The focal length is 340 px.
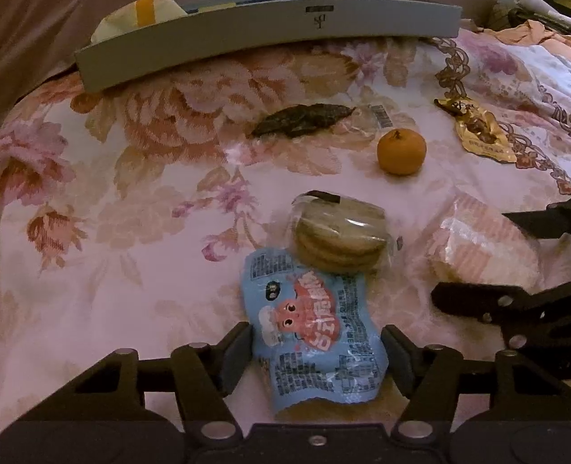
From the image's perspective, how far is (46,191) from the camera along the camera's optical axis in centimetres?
20.3

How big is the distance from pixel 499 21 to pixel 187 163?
95.6 centimetres

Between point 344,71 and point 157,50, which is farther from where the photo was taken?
point 344,71

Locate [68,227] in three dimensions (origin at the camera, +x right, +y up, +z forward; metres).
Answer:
(-0.149, 0.005, 0.196)

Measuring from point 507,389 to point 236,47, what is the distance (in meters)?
0.254

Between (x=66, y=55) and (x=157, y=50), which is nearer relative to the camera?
(x=157, y=50)

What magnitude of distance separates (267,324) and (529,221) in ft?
0.557

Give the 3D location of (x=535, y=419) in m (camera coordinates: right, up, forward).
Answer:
(0.052, -0.039, 0.047)

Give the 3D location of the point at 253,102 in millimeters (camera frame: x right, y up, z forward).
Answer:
(-27, 103, 254)

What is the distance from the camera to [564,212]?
0.151 meters

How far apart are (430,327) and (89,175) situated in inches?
9.84

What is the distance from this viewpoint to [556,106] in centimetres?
31.1

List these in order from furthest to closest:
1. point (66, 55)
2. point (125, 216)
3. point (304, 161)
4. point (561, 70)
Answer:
point (561, 70) > point (66, 55) > point (304, 161) > point (125, 216)

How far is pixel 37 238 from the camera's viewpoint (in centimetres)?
17.9

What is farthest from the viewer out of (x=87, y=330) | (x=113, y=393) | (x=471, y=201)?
(x=471, y=201)

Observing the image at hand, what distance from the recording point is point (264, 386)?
0.133m

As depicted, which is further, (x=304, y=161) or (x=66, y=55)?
(x=66, y=55)

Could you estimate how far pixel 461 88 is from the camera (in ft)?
1.055

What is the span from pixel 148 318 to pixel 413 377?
127 millimetres

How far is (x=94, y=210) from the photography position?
211mm

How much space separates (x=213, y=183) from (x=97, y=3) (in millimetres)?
373

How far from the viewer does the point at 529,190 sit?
0.725 feet

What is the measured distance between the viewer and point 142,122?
0.231 metres
